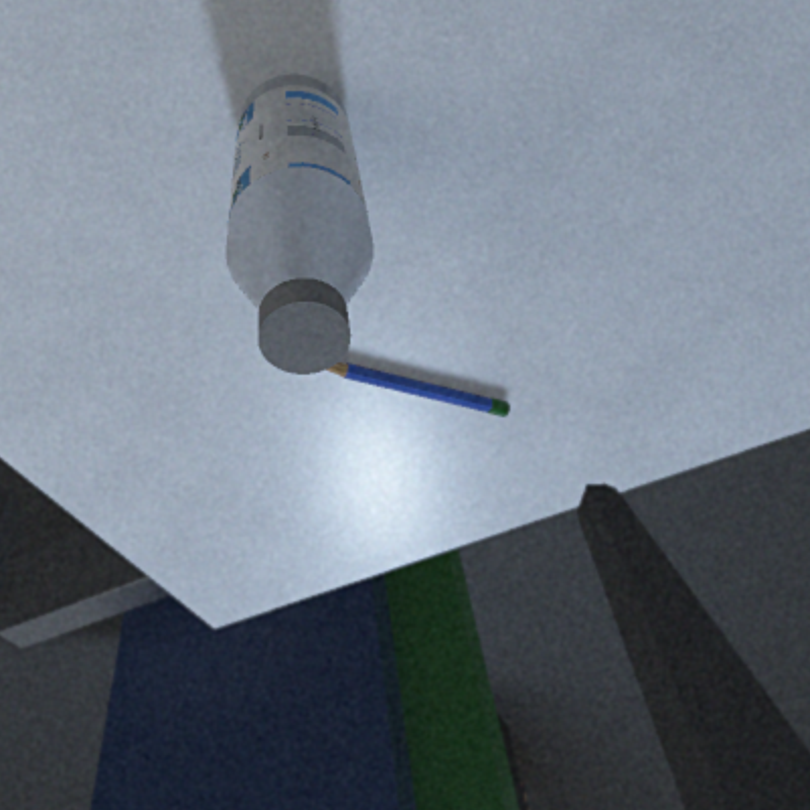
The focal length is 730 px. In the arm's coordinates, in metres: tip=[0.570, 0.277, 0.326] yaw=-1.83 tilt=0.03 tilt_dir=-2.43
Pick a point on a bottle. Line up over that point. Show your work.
Bottle: pixel (298, 221)
Going straight down, the gripper lands at: (282, 1)
Offset right in the image ≈ 0.004 m
Offset up in the image ≈ -0.038 m
Image right, in the arm's axes = (cos(yaw), sin(yaw)) = (cos(-1.83), sin(-1.83)) = (-0.256, -0.967)
Image up, in the arm's axes = (-sin(yaw), cos(yaw)) = (0.967, -0.256)
Move = offset right × image right + offset up × image up = 0.004 × (-0.256, -0.967) + (-0.038) × (0.967, -0.256) = (-0.038, 0.006) m
New position = tip + move = (0.570, 0.277) + (-0.038, 0.006) = (0.532, 0.283) m
Length of the move = √((-0.038)² + 0.006²) = 0.038 m
Lined up before the move (within 0.02 m)? 0.038 ≥ 0.02, so no
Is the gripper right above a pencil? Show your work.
Pencil: pixel (422, 389)
Going straight down, the gripper lands at: (282, 1)
Offset right in the image ≈ 0.084 m
Offset up in the image ≈ -0.228 m
Image right, in the arm's axes = (cos(yaw), sin(yaw)) = (cos(-1.83), sin(-1.83)) = (-0.256, -0.967)
Image up, in the arm's axes = (-sin(yaw), cos(yaw)) = (0.967, -0.256)
Move = offset right × image right + offset up × image up = 0.084 × (-0.256, -0.967) + (-0.228) × (0.967, -0.256) = (-0.242, -0.023) m
New position = tip + move = (0.570, 0.277) + (-0.242, -0.023) = (0.328, 0.254) m
Length of the move = √((-0.242)² + (-0.023)²) = 0.243 m
Lined up (within 0.02 m)? 0.243 ≥ 0.02, so no
